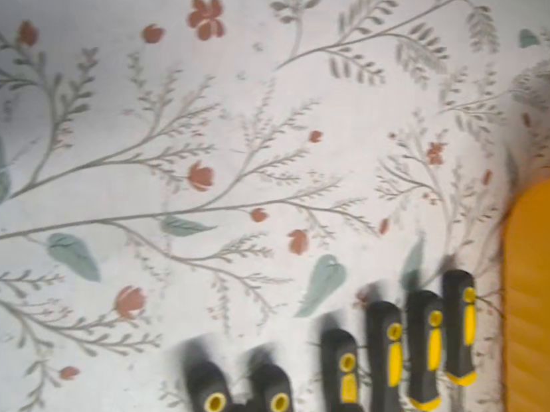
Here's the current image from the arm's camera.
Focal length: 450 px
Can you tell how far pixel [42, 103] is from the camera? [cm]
Roughly 15.2 cm.
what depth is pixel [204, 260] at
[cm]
About 18.5 cm.
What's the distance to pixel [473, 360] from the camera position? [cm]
It's 27.4 cm away.
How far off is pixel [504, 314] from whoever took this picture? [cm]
Around 28.2 cm.
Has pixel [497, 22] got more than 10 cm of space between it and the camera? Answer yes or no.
yes
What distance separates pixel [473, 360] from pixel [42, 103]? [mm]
It's about 262 mm.
